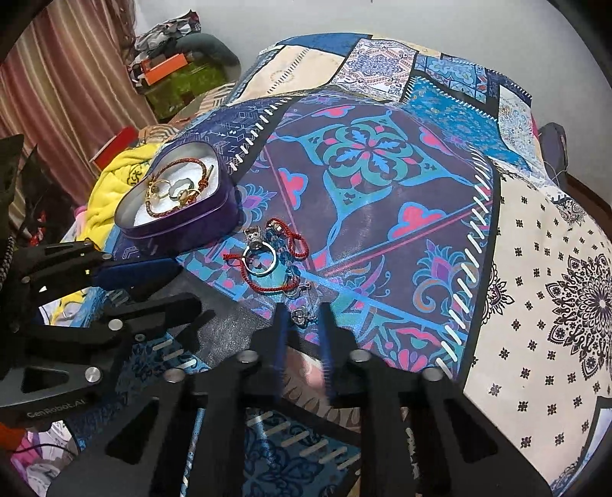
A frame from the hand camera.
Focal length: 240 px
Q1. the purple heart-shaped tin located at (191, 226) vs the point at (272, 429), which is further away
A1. The purple heart-shaped tin located at (191, 226).

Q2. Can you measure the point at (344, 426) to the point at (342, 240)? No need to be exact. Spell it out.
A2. One hundred five millimetres.

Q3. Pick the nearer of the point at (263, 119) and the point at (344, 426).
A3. The point at (344, 426).

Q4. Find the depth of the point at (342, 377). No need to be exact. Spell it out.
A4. Seventy-one millimetres.

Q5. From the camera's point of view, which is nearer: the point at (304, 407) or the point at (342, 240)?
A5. The point at (304, 407).

